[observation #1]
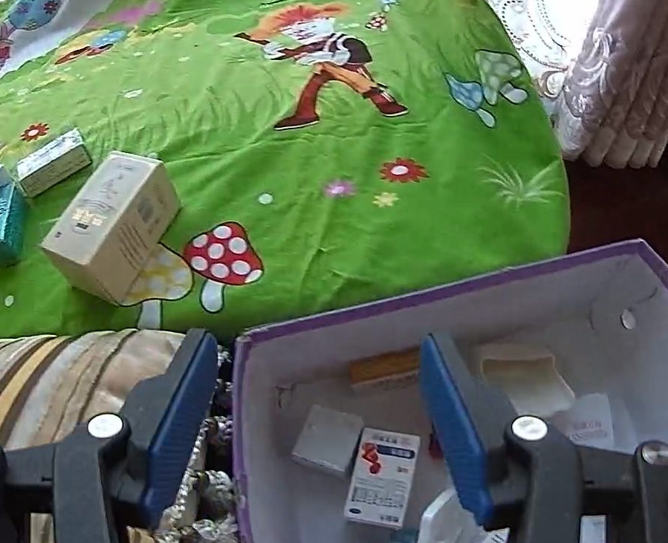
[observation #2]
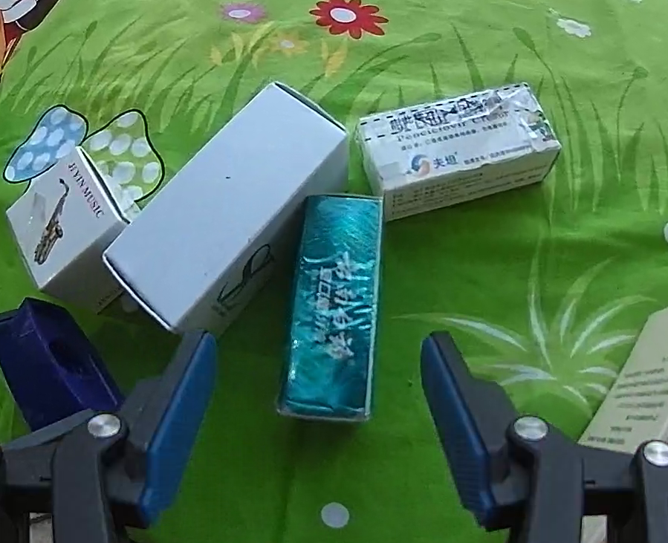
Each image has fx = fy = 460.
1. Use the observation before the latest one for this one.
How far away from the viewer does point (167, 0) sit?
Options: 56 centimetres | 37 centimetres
56 centimetres
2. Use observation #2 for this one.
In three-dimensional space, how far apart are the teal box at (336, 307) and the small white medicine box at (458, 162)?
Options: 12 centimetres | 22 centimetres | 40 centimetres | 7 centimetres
7 centimetres
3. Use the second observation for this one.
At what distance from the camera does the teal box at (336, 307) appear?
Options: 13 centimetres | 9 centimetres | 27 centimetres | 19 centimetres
13 centimetres
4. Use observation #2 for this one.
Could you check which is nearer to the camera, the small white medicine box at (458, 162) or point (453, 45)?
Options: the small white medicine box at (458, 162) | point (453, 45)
the small white medicine box at (458, 162)
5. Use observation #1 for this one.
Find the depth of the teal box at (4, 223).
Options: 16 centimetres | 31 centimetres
31 centimetres
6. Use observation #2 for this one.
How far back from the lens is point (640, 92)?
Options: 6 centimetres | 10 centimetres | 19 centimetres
19 centimetres
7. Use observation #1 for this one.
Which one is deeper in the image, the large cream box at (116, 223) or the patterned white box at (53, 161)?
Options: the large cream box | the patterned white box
the patterned white box
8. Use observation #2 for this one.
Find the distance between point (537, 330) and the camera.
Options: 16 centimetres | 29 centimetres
16 centimetres
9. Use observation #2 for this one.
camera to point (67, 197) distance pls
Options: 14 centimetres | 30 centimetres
14 centimetres
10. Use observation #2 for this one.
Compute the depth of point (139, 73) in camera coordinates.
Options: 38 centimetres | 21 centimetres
21 centimetres
